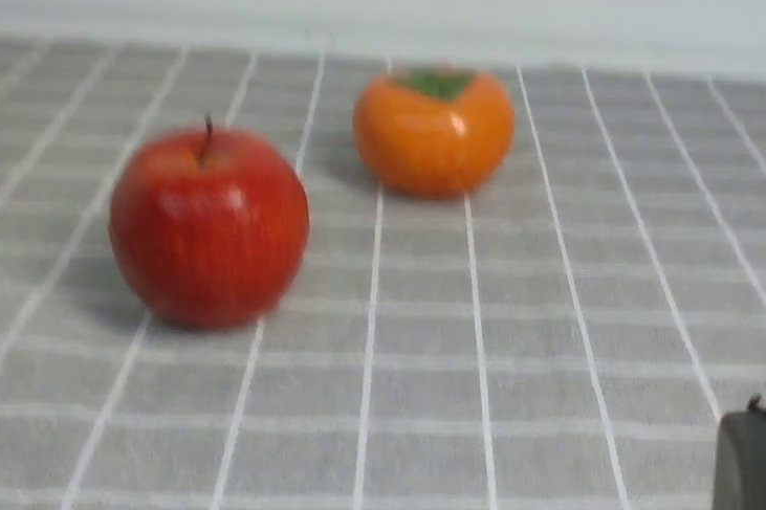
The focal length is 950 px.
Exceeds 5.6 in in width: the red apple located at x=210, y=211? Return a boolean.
false
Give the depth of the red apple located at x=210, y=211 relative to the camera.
373 mm
